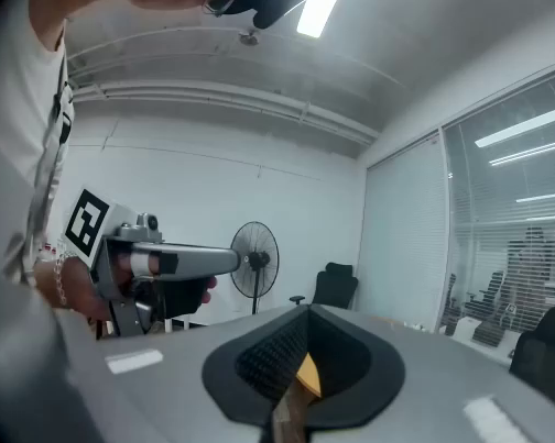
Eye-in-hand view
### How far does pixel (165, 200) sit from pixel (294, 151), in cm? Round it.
About 179 centimetres

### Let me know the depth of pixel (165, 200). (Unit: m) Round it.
About 2.01 metres

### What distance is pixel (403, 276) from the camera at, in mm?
About 1133 millimetres

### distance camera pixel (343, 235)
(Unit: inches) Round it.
About 82 inches

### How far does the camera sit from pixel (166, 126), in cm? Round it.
About 209 centimetres

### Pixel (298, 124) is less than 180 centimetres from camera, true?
No

